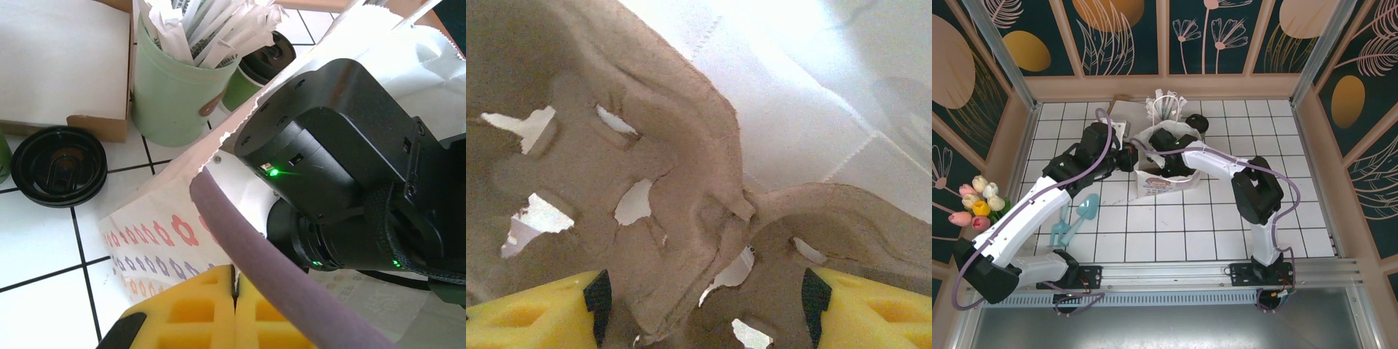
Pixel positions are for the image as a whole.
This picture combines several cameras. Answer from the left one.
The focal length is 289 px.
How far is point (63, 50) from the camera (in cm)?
35.8
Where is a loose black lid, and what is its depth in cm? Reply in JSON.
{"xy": [58, 166], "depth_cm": 31.6}
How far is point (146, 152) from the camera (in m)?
0.381
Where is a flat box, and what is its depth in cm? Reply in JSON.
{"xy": [65, 58], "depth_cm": 35.5}
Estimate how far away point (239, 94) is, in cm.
39.8
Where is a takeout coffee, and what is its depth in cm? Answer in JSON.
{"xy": [265, 62], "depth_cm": 35.4}
